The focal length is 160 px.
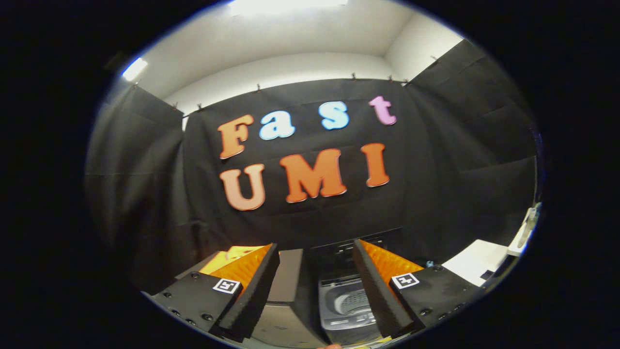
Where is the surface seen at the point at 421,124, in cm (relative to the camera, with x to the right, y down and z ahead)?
(89.3, -53.9, 101.2)

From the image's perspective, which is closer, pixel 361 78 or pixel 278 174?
pixel 278 174

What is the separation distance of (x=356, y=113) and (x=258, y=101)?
2.534ft

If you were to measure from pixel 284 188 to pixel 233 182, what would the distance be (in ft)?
1.23

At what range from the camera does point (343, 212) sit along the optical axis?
980mm

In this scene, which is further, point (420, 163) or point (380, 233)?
point (420, 163)

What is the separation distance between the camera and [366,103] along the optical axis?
1.06 m

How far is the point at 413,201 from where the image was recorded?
3.249 ft

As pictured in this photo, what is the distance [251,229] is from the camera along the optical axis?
999mm

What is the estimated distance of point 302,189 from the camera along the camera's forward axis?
993 millimetres

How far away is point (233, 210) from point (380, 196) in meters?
1.02

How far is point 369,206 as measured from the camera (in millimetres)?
981

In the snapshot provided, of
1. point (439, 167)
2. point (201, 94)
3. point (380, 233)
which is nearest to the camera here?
point (380, 233)

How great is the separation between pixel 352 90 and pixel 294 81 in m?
0.52

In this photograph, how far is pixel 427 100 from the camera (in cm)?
90.6

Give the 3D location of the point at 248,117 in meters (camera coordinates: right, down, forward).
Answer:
(-0.491, -0.554, 1.037)

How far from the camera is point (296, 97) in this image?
3.504ft

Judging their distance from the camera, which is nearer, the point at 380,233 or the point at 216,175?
the point at 380,233

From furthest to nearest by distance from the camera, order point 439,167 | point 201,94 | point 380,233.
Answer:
1. point 201,94
2. point 439,167
3. point 380,233

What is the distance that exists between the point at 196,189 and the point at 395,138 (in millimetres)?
1516

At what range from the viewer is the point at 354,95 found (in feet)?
3.53

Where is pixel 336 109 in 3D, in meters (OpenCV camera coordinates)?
(0.166, -0.601, 1.051)

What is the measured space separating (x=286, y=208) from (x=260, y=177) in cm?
28.4
